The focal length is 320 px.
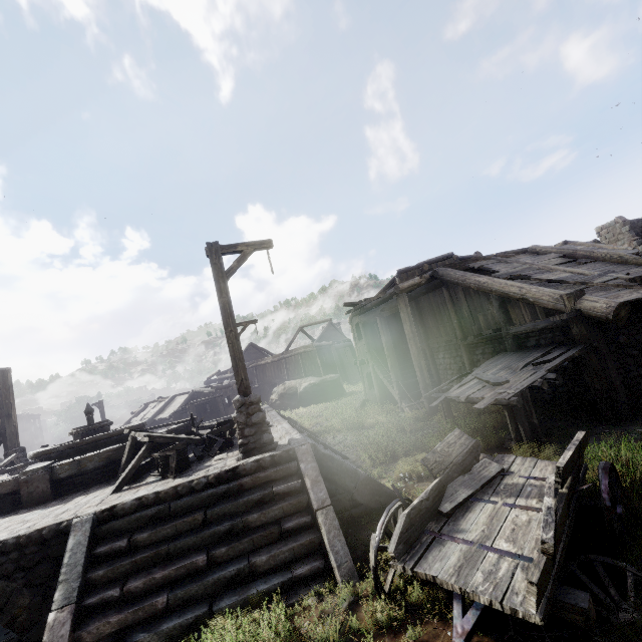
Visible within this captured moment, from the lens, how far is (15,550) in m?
4.92

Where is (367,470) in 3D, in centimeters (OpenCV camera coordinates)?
(124, 398, 852)

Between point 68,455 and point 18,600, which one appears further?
point 68,455

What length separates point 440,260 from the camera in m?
25.0

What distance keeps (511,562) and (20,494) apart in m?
9.99

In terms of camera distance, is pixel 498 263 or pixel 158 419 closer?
pixel 498 263

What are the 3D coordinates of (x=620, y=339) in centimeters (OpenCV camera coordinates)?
(781, 48, 837)

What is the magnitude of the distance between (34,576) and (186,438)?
332 cm

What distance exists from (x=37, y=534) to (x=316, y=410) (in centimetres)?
1714

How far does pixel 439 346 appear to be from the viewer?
14.6 metres

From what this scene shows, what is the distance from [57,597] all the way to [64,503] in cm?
314

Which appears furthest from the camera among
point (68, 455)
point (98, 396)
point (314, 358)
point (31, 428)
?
point (98, 396)

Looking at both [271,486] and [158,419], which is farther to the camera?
[158,419]

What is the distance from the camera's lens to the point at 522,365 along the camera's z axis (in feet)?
28.5

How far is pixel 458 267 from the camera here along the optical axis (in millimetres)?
13555

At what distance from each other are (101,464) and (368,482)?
6.65m

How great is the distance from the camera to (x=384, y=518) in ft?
13.7

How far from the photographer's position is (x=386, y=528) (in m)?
4.12

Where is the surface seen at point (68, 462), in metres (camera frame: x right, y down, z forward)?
(-6.05, 3.40, 7.70)

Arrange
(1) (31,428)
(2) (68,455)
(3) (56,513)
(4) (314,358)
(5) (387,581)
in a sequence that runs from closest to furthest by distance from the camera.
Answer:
(5) (387,581) < (3) (56,513) < (2) (68,455) < (4) (314,358) < (1) (31,428)

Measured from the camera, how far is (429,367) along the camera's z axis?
51.7 ft

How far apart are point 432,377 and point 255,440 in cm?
1126

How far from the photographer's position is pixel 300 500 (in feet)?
17.7
